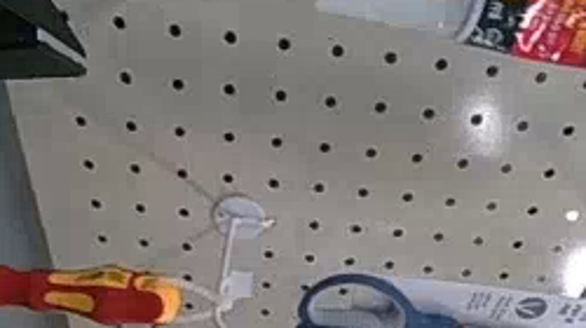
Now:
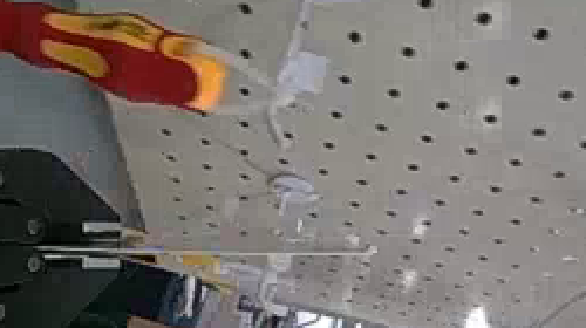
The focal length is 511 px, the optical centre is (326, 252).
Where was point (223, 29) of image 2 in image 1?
[171, 263]
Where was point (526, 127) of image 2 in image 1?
hidden
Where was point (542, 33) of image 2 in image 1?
[399, 232]
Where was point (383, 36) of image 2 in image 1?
[289, 250]
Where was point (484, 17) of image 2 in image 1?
[356, 228]
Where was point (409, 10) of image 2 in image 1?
[303, 231]
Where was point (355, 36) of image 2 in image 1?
[269, 253]
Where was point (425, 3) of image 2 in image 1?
[314, 225]
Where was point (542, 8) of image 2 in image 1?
[392, 217]
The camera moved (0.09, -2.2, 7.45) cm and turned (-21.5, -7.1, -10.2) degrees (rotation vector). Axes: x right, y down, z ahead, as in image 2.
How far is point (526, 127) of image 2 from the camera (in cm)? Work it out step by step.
Match in image 1: hidden, so can't triangulate
Depth by eye ≈ 29.3 cm
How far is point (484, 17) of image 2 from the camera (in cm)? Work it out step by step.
Match in image 1: (356, 228)
Lens distortion: small
Corrected for the turn = (356, 228) rotated by (21.5, 7.1, 10.2) degrees = (449, 34)
Disparity in x = 449 - 484 = -35 px
Pixels from centre = 449 - 326 = 123 px
Depth = (focal length × move right - pixels from centre × move ahead) / disparity = (511 × 0.09 - 123 × 7.45) / (-35) = (45.99 - 916.35) / (-35) = -870.36 / (-35) = 24.9 cm
